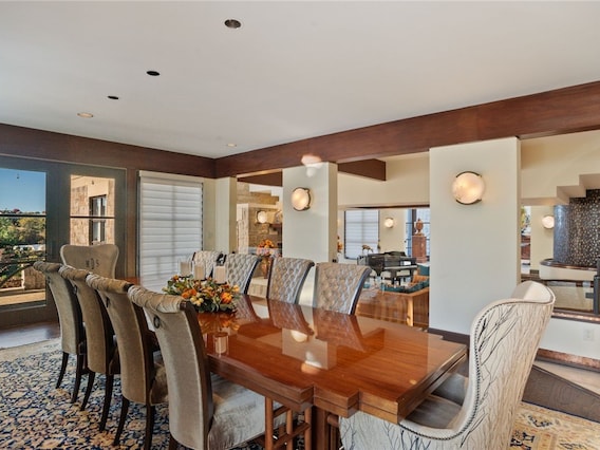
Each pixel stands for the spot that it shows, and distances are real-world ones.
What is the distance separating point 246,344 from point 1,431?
1.84 meters

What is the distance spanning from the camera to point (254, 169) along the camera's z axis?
18.9 ft

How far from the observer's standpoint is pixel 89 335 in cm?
260

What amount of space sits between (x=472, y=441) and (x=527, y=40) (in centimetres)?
233

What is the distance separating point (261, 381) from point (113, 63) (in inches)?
99.0

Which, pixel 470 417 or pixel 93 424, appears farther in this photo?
pixel 93 424

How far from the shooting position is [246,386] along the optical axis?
1.59 m

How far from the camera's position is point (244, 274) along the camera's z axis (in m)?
3.47

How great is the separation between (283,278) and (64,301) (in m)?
1.71

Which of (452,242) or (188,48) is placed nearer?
(188,48)

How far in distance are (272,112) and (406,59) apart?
164 cm

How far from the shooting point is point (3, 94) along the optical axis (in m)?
3.46

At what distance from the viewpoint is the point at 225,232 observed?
6350 millimetres

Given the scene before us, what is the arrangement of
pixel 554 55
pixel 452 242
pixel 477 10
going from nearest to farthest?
1. pixel 477 10
2. pixel 554 55
3. pixel 452 242

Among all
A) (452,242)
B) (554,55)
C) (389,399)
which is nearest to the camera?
(389,399)

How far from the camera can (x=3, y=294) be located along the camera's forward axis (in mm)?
4611

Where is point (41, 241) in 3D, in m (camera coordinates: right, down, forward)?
(-3.31, 0.21, 4.82)

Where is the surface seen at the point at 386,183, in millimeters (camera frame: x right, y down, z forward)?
(1667, -806, 7024)

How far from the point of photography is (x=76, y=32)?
230cm

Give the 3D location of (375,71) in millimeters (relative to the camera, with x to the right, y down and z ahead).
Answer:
(582, -1182, 2798)

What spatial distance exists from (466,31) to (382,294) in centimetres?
343

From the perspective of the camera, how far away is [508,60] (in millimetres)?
2561

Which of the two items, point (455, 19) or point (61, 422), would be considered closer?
point (455, 19)
